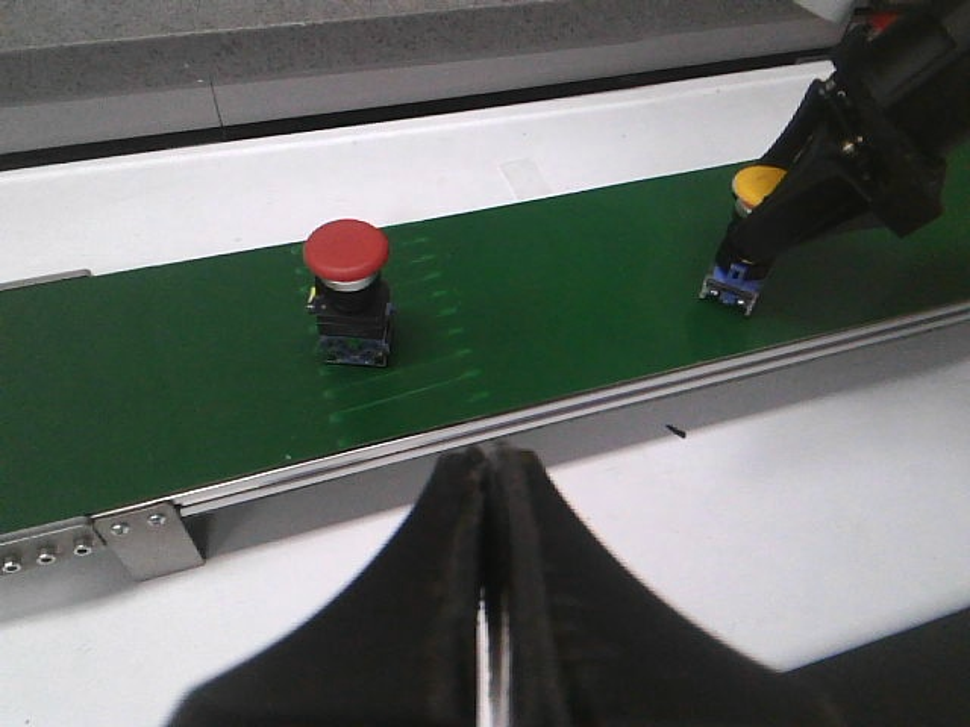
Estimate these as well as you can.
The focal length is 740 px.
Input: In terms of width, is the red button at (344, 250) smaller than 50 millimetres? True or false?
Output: True.
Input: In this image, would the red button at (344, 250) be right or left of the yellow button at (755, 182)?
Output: Left.
